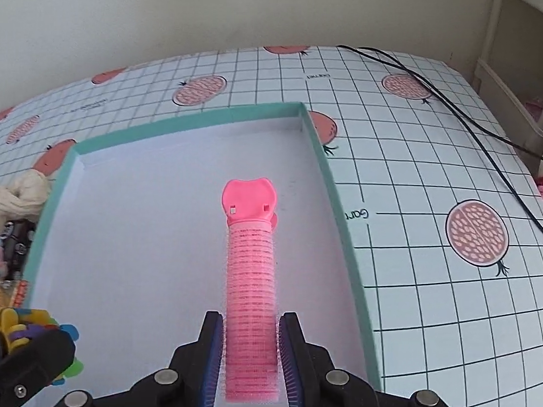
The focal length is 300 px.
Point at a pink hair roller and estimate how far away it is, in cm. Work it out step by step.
Pixel: (249, 282)
Opposite edges: (226, 291), (276, 290)
Size in pixels = sqrt((276 - 226)^2 + (291 - 290)^2) = 50 px
Physical size ≈ 2.1 cm
Depth = focal length * physical size / size in pixels = 300 * 2.1 / 50 = 12.6 cm
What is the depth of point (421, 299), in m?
0.170
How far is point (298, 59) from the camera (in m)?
0.345
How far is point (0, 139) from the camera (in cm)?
37.8
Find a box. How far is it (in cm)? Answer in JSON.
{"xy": [188, 120], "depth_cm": 25.0}
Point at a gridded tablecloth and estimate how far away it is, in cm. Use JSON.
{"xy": [437, 302], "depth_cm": 16.6}
